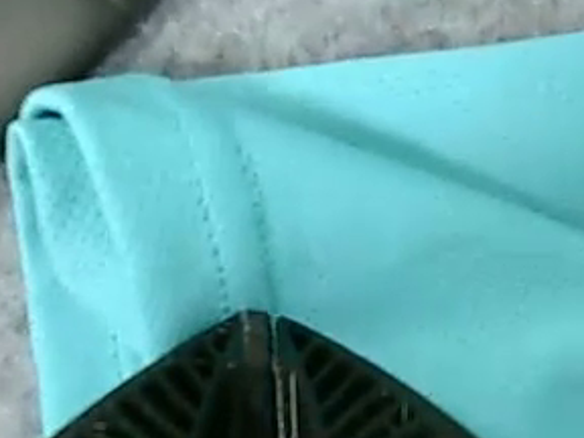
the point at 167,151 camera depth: 5.0 in
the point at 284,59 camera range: 5.5 in
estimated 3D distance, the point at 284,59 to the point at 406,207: 1.2 in
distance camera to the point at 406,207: 5.2 in
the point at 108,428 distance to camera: 4.1 in
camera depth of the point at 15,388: 5.5 in
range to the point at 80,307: 5.1 in
